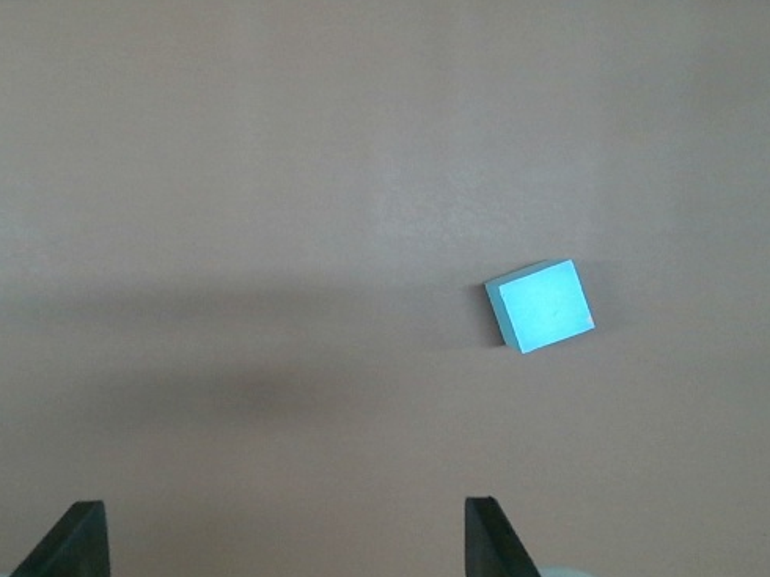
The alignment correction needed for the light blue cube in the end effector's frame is 18.2 cm right and 1.1 cm up.
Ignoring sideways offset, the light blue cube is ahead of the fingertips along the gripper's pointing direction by 32.3 cm.
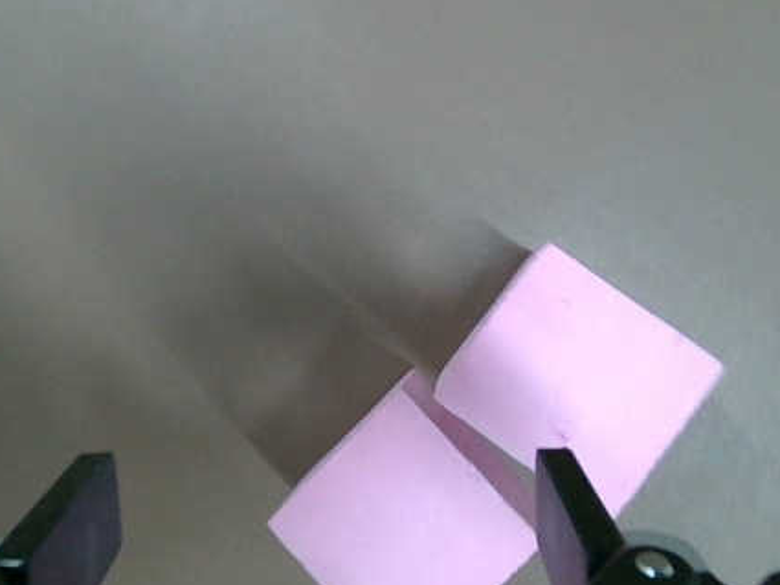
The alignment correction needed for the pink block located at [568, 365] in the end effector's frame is 7.0 cm right and 0.4 cm up.
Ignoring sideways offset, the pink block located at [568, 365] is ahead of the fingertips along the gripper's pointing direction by 5.2 cm.
